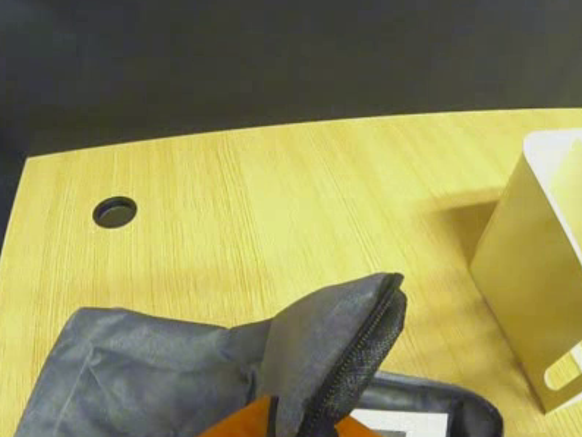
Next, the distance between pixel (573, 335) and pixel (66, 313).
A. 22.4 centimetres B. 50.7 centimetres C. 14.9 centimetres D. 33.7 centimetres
B
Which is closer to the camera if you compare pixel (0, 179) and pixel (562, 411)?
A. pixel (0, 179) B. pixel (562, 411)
B
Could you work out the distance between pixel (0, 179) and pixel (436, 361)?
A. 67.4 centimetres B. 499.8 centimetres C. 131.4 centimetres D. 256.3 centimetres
A
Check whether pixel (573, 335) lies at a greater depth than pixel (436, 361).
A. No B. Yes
A
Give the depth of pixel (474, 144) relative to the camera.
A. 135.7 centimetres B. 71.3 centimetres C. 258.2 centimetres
B
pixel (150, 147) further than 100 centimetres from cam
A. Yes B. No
B
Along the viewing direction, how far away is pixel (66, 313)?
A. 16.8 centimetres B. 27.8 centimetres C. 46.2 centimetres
C
